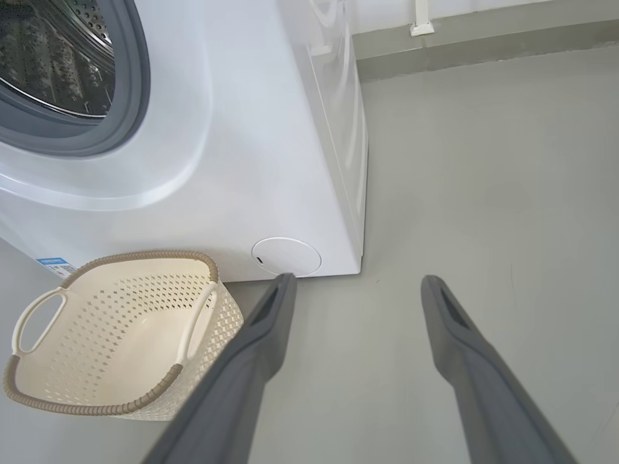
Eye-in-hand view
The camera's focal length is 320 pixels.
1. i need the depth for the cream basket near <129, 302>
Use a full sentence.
The picture puts the cream basket near <129, 302> at a depth of 586mm.
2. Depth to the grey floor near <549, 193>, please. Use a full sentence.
Seen from the camera, the grey floor near <549, 193> lies at a depth of 511mm.
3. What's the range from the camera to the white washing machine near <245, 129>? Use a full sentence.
The white washing machine near <245, 129> is at a depth of 329mm.
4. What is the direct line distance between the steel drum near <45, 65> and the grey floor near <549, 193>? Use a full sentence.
A straight line from the steel drum near <45, 65> to the grey floor near <549, 193> would be 861mm long.
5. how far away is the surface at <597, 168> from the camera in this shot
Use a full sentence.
The camera sees the surface at <597, 168> at a depth of 512mm.
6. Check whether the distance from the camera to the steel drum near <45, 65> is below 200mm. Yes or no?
No.
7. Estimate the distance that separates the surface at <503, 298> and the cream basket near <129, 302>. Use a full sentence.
Going straight from the surface at <503, 298> to the cream basket near <129, 302> covers 611mm.
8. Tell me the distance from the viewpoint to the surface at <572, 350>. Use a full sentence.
The surface at <572, 350> is at a depth of 349mm.
